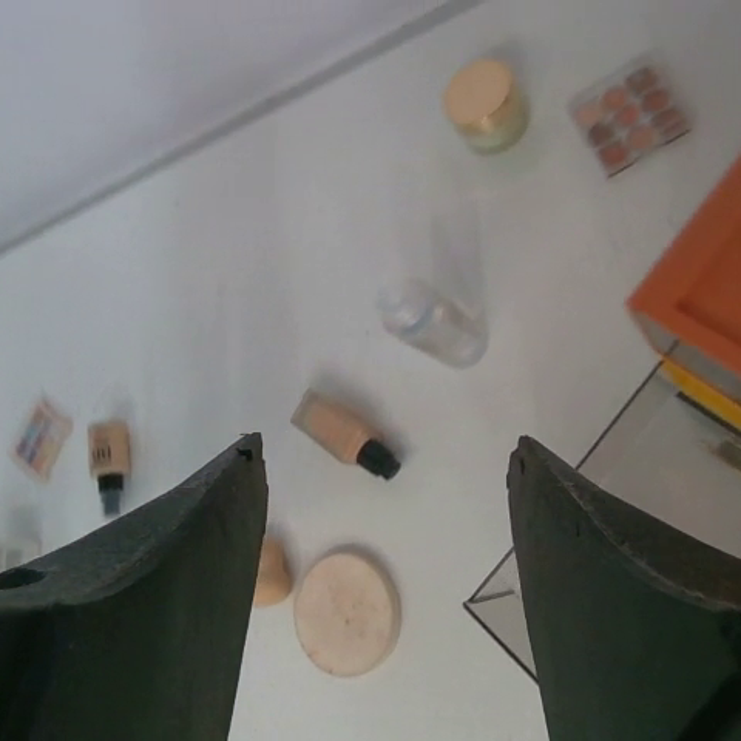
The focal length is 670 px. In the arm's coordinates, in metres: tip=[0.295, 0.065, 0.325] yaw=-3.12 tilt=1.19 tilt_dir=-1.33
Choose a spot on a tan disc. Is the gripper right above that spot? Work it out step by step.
Tan disc: at (346, 605)
Going straight down, the gripper lands at: (635, 503)
Offset right in the picture ≈ -0.213 m
Offset up in the picture ≈ -0.070 m
Picture right, in the arm's axes = (cos(yaw), sin(yaw)) = (cos(-3.12), sin(-3.12)) = (-1.000, -0.022)
Picture up, in the arm's axes = (-sin(yaw), cos(yaw)) = (0.022, -1.000)
Move = offset right · picture right + offset up · picture up = -0.213 · (-1.000, -0.022) + (-0.070) · (0.022, -1.000) = (0.211, 0.075) m
New position = tip + move = (0.295, 0.065) + (0.211, 0.075) = (0.506, 0.140) m
Distance to move = √(0.211² + 0.075²) = 0.224 m
Lined up (within 0.02 m)? 0.224 ≥ 0.02, so no
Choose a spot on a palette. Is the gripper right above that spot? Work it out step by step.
Palette: at (627, 111)
Going straight down, the gripper lands at: (635, 503)
Offset right in the picture ≈ 0.018 m
Offset up in the picture ≈ 0.280 m
Picture right, in the arm's axes = (cos(yaw), sin(yaw)) = (cos(-3.12), sin(-3.12)) = (-1.000, -0.022)
Picture up, in the arm's axes = (-sin(yaw), cos(yaw)) = (0.022, -1.000)
Move = offset right · picture right + offset up · picture up = 0.018 · (-1.000, -0.022) + 0.280 · (0.022, -1.000) = (-0.012, -0.280) m
New position = tip + move = (0.295, 0.065) + (-0.012, -0.280) = (0.283, -0.215) m
Distance to move = √((-0.012)² + (-0.280)²) = 0.280 m
Lined up (within 0.02 m)? 0.280 ≥ 0.02, so no
